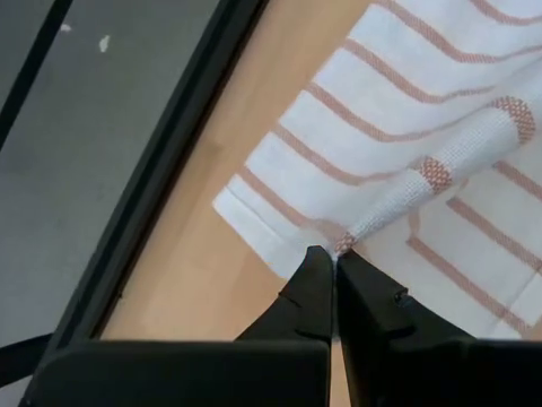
- Report the depth value at the spot at pixel [76, 88]. Measure in m. A rough figure will do.
- 1.4 m
- Pick the nearer of the spot at pixel [535, 292] and the spot at pixel [45, 40].
- the spot at pixel [535, 292]
- How do the spot at pixel [366, 140] and the spot at pixel [110, 176] compare, which is closer to the camera?
- the spot at pixel [366, 140]
